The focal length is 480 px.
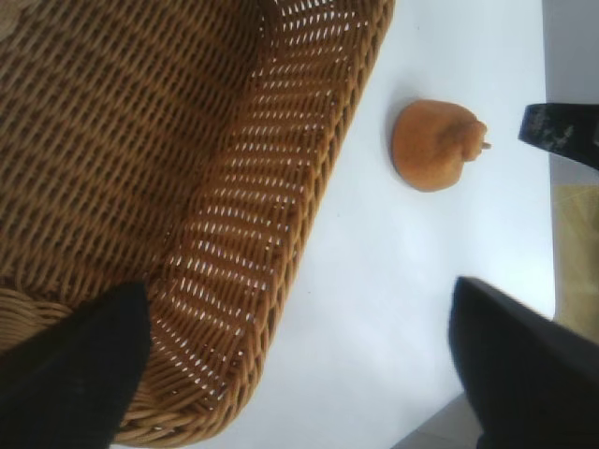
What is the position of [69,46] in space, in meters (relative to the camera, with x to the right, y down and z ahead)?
(-0.117, -0.083, 0.243)

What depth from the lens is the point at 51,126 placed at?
9.44 inches

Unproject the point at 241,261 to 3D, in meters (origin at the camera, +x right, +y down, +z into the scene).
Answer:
(-0.033, 0.026, 0.254)

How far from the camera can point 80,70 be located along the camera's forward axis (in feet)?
0.812

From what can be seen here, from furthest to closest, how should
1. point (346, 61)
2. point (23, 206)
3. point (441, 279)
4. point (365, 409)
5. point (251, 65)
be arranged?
1. point (441, 279)
2. point (365, 409)
3. point (251, 65)
4. point (346, 61)
5. point (23, 206)

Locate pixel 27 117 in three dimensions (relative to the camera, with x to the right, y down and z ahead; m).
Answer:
(-0.133, -0.045, 0.233)

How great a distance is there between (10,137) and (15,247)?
0.170 feet

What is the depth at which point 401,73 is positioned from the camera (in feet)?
1.417

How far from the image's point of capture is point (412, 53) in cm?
44.0

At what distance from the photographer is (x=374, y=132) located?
0.416 metres

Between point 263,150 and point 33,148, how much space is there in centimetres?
11.6

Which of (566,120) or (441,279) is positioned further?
(441,279)

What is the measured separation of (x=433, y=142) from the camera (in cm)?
41.5

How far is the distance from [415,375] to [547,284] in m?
0.288

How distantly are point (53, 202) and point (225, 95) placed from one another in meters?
0.118

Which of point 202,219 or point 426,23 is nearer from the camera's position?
point 202,219

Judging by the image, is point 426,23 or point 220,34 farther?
point 426,23

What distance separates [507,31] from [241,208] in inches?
16.93

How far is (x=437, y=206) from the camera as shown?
1.576 feet

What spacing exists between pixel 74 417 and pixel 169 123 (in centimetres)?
21.6

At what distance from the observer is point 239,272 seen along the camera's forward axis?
0.827 ft

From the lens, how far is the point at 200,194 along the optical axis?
0.947 feet

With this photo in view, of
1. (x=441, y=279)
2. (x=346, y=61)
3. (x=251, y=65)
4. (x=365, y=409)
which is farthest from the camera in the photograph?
(x=441, y=279)
